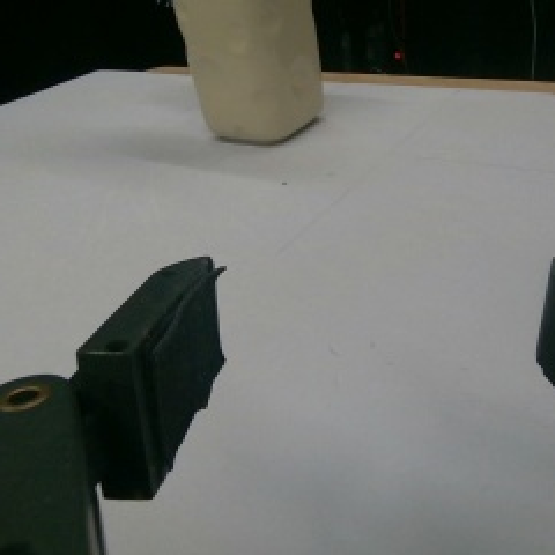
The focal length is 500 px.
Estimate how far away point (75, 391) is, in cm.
7.1
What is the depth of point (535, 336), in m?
0.195
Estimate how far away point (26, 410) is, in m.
0.065
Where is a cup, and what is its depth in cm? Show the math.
Position in the image: (250, 68)
Opposite edges: (190, 71), (320, 71)
Span in the image = 320 − 190 = 130 px
Physical span ≈ 9.6 cm
Depth = focal length × physical span / span in the image = 500 × 9.6 / 130 = 36.9 cm
